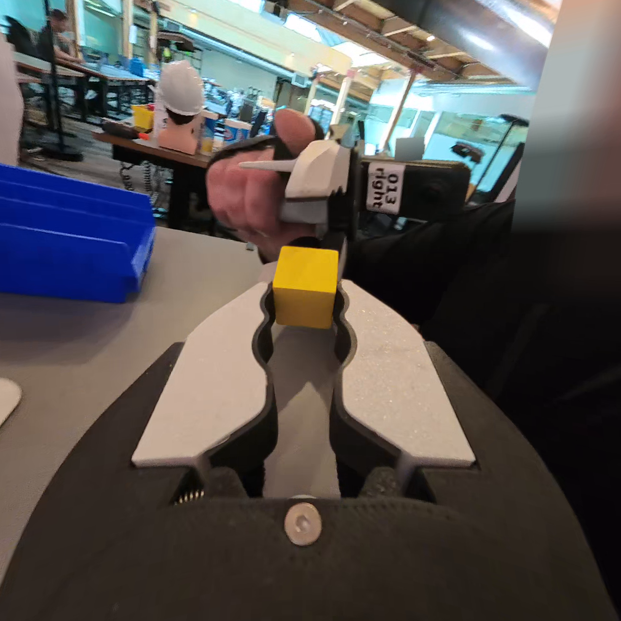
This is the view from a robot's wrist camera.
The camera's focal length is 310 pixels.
By my estimate, the spot at pixel (94, 392) is 31.7 centimetres from the camera.
The yellow cube @ (304, 286) lies at a distance from the table @ (58, 342) of about 37.8 centimetres.
In the depth comparison of the yellow cube @ (304, 286) and the spot at pixel (476, 248), the closer one is the yellow cube @ (304, 286).
From the viewpoint of this photo, the spot at pixel (334, 399) is 7.5 centimetres away.
